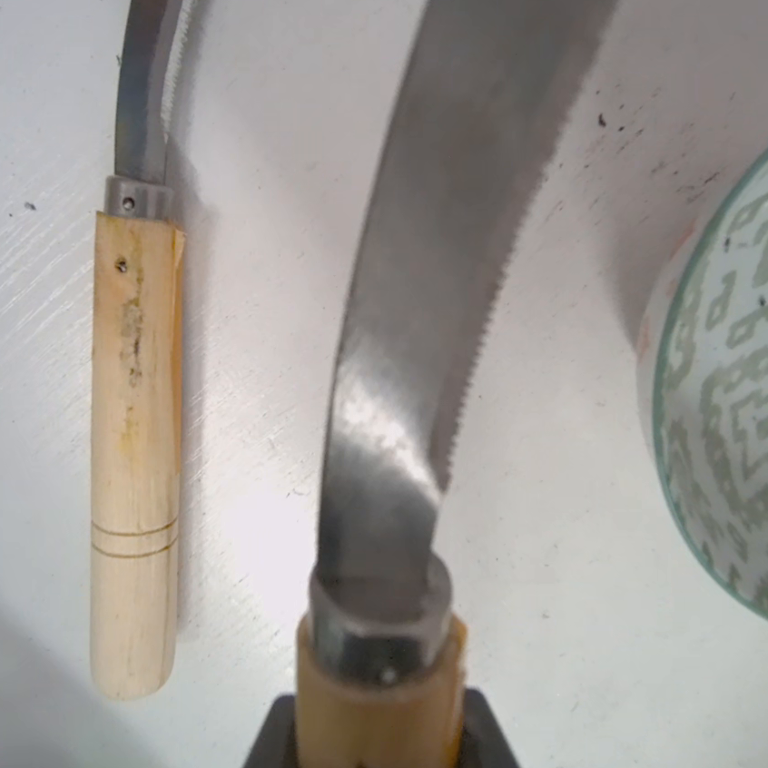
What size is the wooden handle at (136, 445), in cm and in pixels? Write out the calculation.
Real size ≈ 12.8 cm
Endpoints: (134, 697), (138, 220)
Size in the image = √((138 − 134)² + (697 − 220)²) = 477 px
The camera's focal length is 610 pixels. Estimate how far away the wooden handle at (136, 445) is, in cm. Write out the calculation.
Distance from the camera = focal length × real size / size in the image = 610 × 12.8 / 477 = 16.4 cm
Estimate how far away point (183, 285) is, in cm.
17.7
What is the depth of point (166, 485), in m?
0.17
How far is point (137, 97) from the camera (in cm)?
15.8
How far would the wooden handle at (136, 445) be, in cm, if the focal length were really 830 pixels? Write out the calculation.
Distance from the camera = focal length × real size / size in the image = 830 × 12.8 / 477 = 22.3 cm
